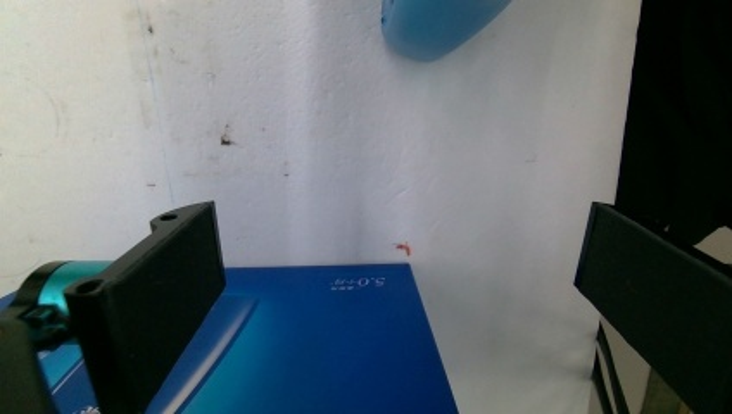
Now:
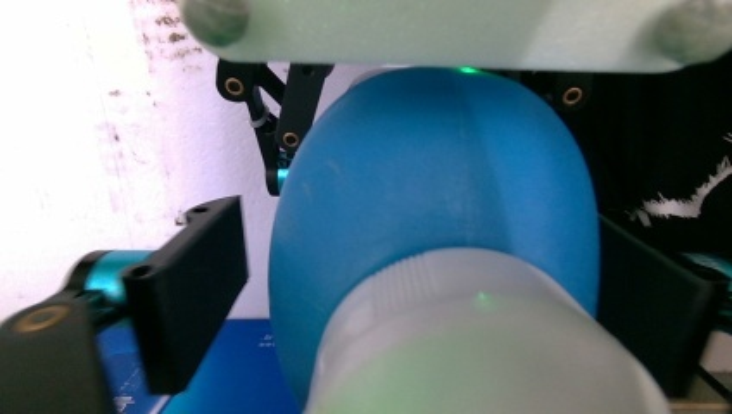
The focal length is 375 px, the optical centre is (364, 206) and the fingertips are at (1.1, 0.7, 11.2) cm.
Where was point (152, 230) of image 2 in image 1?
[192, 152]
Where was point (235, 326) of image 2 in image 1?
[289, 273]
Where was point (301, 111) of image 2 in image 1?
out of view
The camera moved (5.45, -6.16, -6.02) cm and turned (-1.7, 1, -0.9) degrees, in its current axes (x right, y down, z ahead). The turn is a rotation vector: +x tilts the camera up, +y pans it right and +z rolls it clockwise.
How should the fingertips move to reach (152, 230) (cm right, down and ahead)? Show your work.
Match in image 1: (192, 152)
Lens distortion: small
Without the rotation = (192, 152) rotated by (1.7, -1, 0.9) degrees = (184, 137)
Disparity in y = 137 − 230 = -93 px
Pixels from centre = 137 − 206 = -69 px
Depth = (focal length × move down − pixels from centre × move ahead) ÷ disparity = (375 × (-6.16) − (-69) × (-6.02)) ÷ (-93) = (-2310 − 415.38) ÷ (-93) = -2725.38 ÷ (-93) = 29.3 cm
Right of the camera = (x − centre x) × depth ÷ focal length = (152 − 364) × 29.3 ÷ 375 = -16.6 cm
Down from the camera = (y − centre y) × depth ÷ focal length = (230 − 206) × 29.3 ÷ 375 = 1.9 cm
Offset = (right, down, depth) − fingertips = (-16.6, 1.9, 29.3) − (1.1, 0.7, 11.2) = (-17.7, 1.2, 18.1) cm
Would closing now pinch that exact spot? no
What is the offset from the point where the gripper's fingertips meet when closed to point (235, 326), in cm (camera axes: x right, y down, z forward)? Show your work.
Match in image 1: (289, 273)
Lens distortion: small
Without the rotation = (289, 273) rotated by (1.7, -1, 0.9) degrees = (282, 261)
Disparity in y = 261 − 326 = -65 px
Pixels from centre = 261 − 206 = 55 px
Depth = (focal length × move down − pixels from centre × move ahead) ÷ disparity = (375 × (-6.16) − 55 × (-6.02)) ÷ (-65) = (-2310 − (-331.1)) ÷ (-65) = -1978.9 ÷ (-65) = 30.4 cm
Right of the camera = (x − centre x) × depth ÷ focal length = (235 − 364) × 30.4 ÷ 375 = -10.5 cm
Down from the camera = (y − centre y) × depth ÷ focal length = (326 − 206) × 30.4 ÷ 375 = 9.7 cm
Offset = (right, down, depth) − fingertips = (-10.5, 9.7, 30.4) − (1.1, 0.7, 11.2) = (-11.6, 9.0, 19.2) cm
Would closing now pinch that exact spot? no
